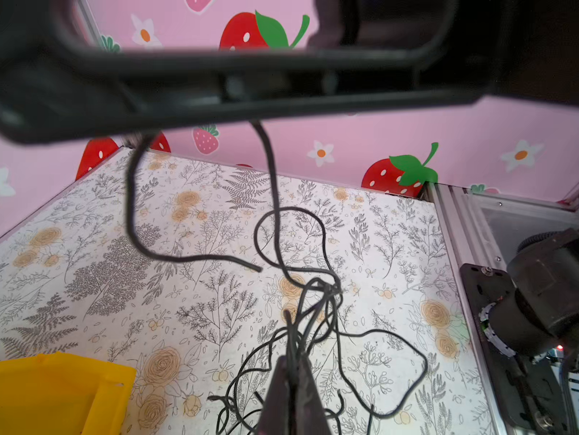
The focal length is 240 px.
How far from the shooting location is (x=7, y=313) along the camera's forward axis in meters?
0.313

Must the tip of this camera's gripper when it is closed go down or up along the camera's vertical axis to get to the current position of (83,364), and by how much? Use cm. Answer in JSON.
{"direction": "down", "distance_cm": 7.0}

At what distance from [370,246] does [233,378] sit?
273mm

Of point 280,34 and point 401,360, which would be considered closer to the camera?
point 401,360

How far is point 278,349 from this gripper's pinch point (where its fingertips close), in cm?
22.3

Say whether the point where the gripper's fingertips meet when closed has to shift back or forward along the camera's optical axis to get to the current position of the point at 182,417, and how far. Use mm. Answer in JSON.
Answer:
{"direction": "forward", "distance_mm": 153}

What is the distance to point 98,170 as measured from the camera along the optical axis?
0.526 meters

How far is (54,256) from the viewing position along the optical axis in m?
0.374

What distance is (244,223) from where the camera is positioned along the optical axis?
435mm

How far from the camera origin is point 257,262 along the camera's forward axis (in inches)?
14.88

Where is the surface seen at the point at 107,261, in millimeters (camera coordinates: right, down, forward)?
(-277, 63, 371)

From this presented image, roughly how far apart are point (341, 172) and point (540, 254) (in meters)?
0.387

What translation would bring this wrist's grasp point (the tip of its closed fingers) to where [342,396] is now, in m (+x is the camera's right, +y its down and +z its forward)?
(0.058, 0.132, 0.169)

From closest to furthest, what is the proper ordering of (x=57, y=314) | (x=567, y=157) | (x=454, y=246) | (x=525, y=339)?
(x=525, y=339) < (x=57, y=314) < (x=454, y=246) < (x=567, y=157)

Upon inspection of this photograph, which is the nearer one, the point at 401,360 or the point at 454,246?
the point at 401,360

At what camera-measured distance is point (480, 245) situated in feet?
1.369

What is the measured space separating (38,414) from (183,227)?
258mm

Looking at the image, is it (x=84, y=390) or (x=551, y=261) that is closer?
(x=551, y=261)

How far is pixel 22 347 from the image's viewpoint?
28.6 cm

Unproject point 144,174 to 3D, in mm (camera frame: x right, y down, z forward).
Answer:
(-305, -84, 521)

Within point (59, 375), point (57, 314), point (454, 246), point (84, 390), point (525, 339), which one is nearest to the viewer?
point (59, 375)

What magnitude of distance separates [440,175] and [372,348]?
0.395 m

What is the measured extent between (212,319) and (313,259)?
168 mm

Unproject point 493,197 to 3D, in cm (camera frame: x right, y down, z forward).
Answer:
(43.4, -3.8, 50.8)

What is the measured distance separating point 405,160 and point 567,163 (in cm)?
28.2

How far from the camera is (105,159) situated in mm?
587

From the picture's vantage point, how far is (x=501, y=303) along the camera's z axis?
28.7cm
